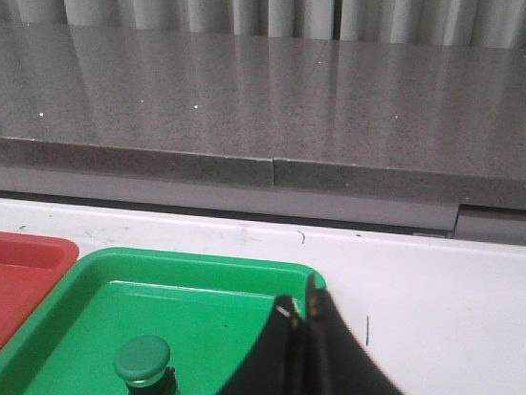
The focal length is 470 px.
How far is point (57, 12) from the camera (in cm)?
111.3
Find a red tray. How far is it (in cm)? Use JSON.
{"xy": [28, 264], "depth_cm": 52.1}
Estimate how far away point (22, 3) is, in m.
1.079
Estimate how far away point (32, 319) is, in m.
0.419
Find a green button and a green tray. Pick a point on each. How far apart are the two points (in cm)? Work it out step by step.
Green button: at (142, 358), depth: about 32.4 cm
Green tray: at (58, 389), depth: about 38.8 cm
Offset across the image: about 10.0 cm
Depth offset = 38.8 - 32.4 = 6.4 cm
Straight-line distance = sqrt(offset across the image^2 + depth offset^2) = sqrt(10.0^2 + 6.4^2) = 11.9 cm
